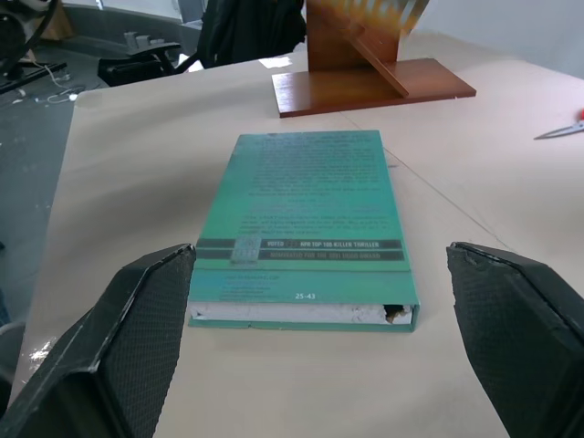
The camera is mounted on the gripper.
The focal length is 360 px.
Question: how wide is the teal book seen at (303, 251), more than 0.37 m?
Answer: No.

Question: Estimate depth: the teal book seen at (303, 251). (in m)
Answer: 0.259 m.

